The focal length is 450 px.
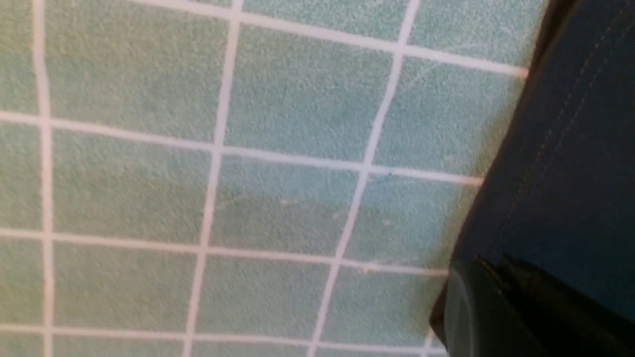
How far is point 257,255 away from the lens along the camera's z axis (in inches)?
6.32

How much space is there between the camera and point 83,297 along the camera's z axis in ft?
0.52

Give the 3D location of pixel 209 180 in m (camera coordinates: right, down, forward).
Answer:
(-0.035, -0.001, 0.144)

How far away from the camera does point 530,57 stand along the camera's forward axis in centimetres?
14.2

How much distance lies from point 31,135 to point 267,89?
6.9 cm

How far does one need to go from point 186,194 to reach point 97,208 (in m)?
0.03

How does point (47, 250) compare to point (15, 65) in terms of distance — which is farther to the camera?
point (47, 250)

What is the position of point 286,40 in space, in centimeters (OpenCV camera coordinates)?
(-0.9, -4.1, 12.8)

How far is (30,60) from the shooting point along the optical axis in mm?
120

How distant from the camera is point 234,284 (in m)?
0.17

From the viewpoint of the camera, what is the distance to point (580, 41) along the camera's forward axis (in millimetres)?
140

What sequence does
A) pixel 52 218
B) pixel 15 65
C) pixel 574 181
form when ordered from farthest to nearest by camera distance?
pixel 574 181 → pixel 52 218 → pixel 15 65

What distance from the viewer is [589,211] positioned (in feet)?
0.55

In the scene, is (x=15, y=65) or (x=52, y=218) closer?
(x=15, y=65)

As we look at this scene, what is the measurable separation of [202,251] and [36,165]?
2.23 inches

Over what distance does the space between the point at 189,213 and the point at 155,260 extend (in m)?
0.02

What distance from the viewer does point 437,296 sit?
183 mm
